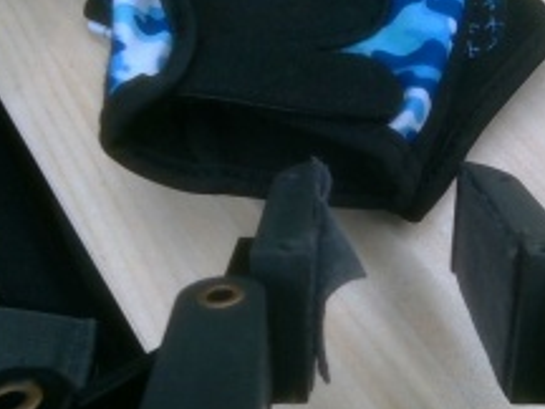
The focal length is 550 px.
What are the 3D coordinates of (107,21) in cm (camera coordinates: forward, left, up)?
(16.0, 4.7, 5.2)

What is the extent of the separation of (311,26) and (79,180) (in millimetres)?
75

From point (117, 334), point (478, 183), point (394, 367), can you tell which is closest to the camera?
point (478, 183)

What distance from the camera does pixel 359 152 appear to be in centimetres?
11.2

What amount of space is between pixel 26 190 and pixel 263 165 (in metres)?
0.167

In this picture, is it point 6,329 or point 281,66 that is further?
point 6,329

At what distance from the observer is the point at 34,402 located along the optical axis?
2.28 inches

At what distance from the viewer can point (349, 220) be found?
13.8 cm

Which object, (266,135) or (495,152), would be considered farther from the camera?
(495,152)

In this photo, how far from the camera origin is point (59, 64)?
0.165 meters

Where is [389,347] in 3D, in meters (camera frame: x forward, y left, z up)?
(0.127, -0.028, -0.033)

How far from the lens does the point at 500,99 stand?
5.15 inches

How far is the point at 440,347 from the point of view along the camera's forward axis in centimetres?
12.6

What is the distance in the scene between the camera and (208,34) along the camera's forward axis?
0.412 ft

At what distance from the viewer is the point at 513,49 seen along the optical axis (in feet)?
0.422

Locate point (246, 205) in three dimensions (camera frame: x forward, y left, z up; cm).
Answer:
(14.2, 0.6, 0.0)

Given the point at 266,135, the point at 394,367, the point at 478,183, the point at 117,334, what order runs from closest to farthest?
the point at 478,183 → the point at 266,135 → the point at 394,367 → the point at 117,334

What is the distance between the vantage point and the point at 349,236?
0.137 meters

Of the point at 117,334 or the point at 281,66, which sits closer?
the point at 281,66

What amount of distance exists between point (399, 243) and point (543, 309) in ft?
0.219

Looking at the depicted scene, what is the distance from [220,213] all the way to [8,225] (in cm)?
13.2

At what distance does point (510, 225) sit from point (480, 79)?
0.223 ft

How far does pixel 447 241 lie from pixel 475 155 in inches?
0.96
